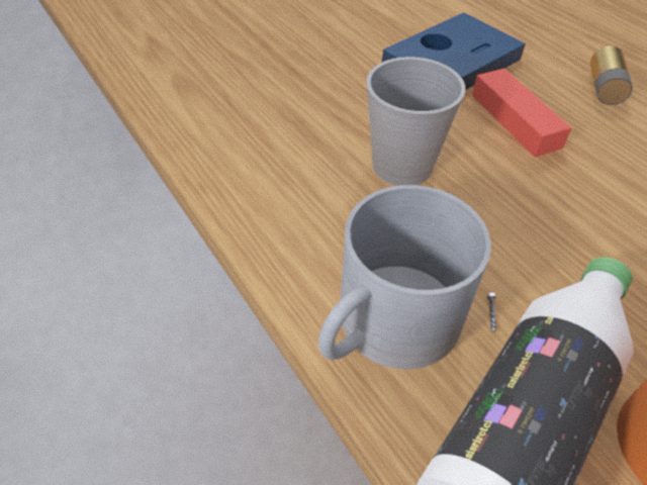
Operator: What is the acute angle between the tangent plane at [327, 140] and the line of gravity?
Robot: Approximately 90 degrees.
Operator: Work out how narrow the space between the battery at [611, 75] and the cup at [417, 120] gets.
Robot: Approximately 19.9 centimetres.
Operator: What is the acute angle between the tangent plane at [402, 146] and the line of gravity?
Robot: Approximately 8 degrees.
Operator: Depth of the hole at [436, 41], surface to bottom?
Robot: Approximately 1.7 centimetres.
